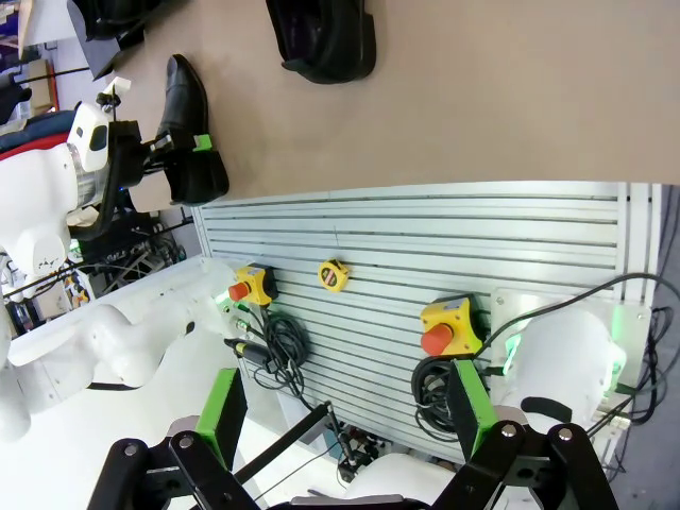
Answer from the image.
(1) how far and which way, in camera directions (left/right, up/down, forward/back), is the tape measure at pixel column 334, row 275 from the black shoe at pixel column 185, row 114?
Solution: 241 millimeters right, 267 millimeters down, 165 millimeters forward
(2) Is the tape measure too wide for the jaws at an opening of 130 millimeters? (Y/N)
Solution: N
